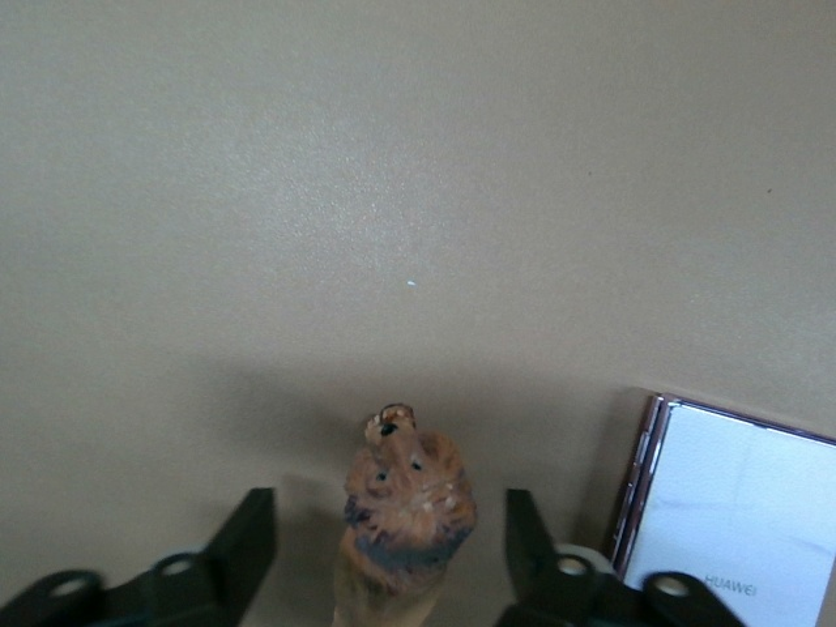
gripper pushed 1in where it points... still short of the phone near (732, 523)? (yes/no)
No.
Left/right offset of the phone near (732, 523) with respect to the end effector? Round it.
Best guess: 5in right.
